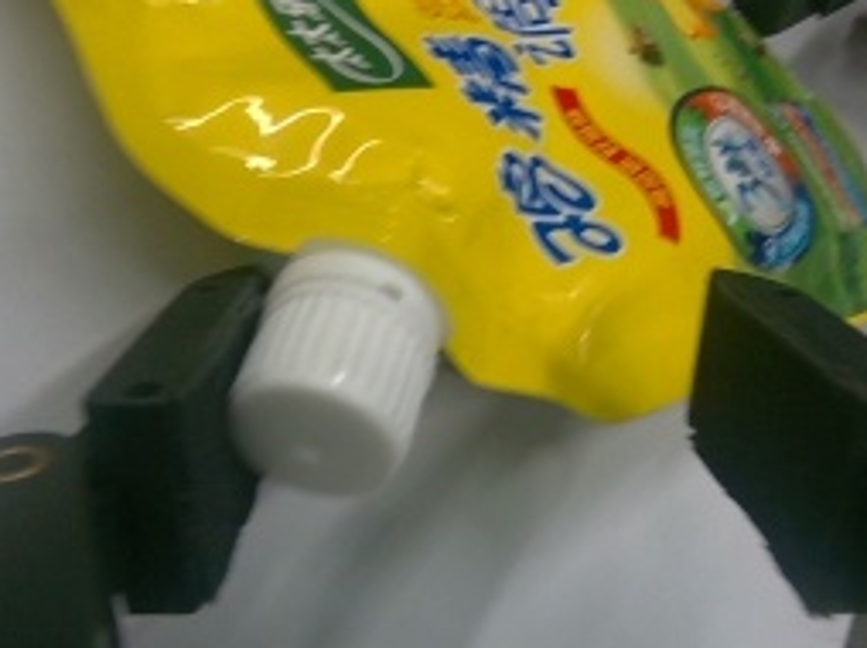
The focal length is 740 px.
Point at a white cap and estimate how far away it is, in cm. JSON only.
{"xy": [336, 373], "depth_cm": 7.6}
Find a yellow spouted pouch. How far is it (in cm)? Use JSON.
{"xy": [506, 114], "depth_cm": 13.0}
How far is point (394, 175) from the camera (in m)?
0.102
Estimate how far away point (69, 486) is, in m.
0.065
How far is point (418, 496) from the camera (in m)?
0.109
